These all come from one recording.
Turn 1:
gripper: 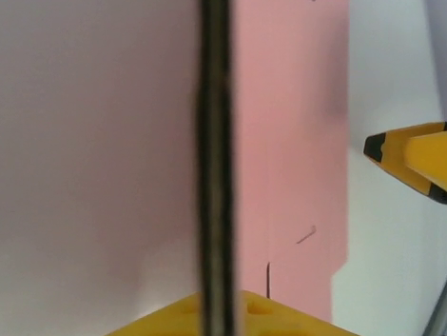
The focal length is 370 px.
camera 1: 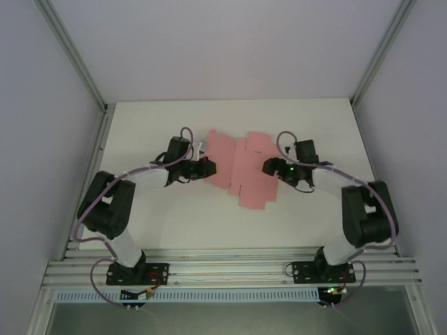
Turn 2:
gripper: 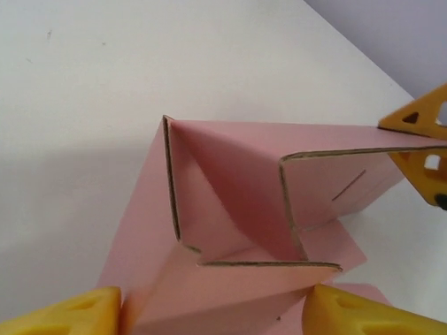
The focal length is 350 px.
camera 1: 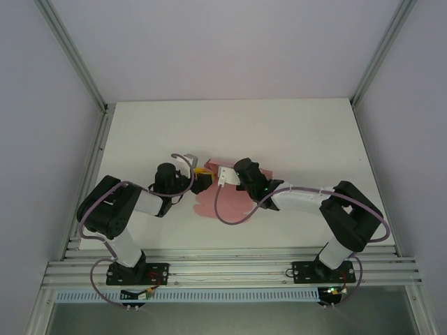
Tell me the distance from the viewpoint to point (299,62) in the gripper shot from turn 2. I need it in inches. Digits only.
17.8
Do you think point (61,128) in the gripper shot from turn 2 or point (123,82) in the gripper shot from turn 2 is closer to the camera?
point (61,128) in the gripper shot from turn 2
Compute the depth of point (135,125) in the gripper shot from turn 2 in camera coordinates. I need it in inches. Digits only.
9.0
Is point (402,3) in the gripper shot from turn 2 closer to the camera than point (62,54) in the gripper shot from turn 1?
No
